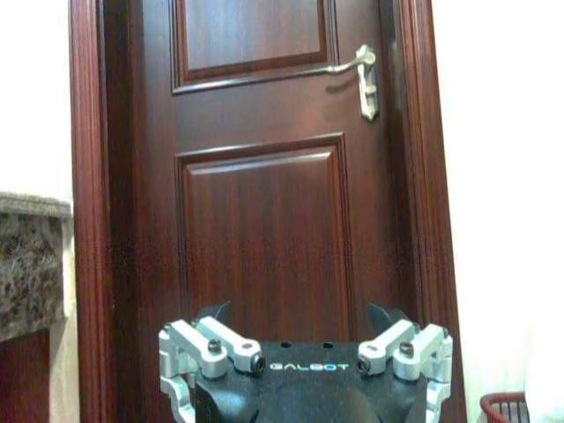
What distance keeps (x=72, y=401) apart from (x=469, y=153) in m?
1.009

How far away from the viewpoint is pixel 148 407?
748 millimetres

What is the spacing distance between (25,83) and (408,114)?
94.0 centimetres

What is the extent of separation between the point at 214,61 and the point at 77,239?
47.3 centimetres

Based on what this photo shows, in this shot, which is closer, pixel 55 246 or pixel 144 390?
pixel 55 246

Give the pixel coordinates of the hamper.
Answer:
(503, 408)

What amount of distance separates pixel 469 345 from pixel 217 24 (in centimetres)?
85.5

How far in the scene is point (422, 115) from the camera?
2.061 feet

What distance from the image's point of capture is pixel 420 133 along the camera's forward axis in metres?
0.629

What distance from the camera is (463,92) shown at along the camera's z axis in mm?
636

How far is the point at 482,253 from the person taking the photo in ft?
2.032

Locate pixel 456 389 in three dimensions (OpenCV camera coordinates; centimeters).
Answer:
(35.2, 27.1, 58.8)

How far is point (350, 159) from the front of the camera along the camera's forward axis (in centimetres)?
74.6

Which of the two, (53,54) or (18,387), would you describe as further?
(53,54)

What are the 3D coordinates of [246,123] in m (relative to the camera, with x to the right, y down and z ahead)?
(-0.106, -0.182, 0.765)

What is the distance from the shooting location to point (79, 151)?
0.663 meters

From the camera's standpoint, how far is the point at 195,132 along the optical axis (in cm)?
77.2
